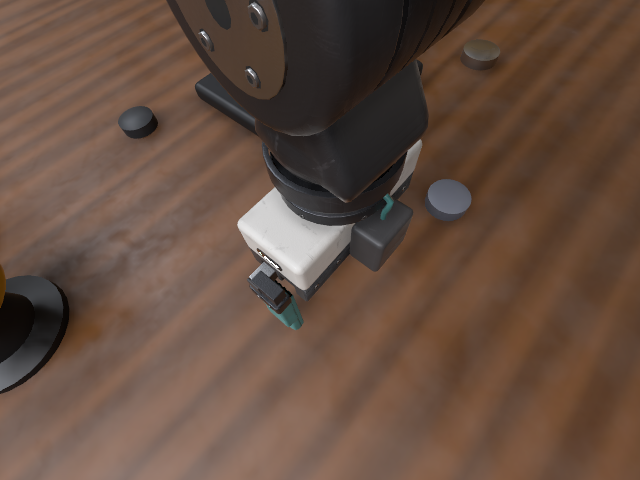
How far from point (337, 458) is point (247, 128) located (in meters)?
0.360

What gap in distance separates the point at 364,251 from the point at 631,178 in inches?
14.26

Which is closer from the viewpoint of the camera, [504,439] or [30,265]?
[504,439]

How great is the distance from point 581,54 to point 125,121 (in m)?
0.621

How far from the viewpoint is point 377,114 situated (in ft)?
0.387

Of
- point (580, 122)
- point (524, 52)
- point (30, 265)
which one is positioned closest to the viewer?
point (30, 265)

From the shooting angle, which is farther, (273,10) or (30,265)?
(30,265)

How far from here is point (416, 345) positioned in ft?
0.921

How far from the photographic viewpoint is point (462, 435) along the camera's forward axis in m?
0.249

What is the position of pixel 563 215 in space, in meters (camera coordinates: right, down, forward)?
(0.252, -0.025, 0.333)

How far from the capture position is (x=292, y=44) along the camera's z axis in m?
0.068

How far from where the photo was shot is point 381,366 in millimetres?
274

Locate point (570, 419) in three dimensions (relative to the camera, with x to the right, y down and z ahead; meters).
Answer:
(0.195, 0.140, 0.250)

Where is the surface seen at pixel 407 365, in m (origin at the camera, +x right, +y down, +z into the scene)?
(0.075, 0.107, 0.274)

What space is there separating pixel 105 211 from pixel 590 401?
0.497 m

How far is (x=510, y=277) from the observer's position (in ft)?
1.000

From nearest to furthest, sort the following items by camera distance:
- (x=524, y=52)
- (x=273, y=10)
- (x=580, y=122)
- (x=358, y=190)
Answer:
(x=273, y=10), (x=358, y=190), (x=580, y=122), (x=524, y=52)

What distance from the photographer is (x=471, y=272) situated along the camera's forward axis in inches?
12.16

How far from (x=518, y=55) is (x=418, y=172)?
0.263 m

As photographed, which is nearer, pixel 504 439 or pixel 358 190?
pixel 358 190

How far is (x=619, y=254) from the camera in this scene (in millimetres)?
310

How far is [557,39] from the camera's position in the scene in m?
0.465

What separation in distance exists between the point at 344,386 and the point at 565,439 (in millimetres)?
171
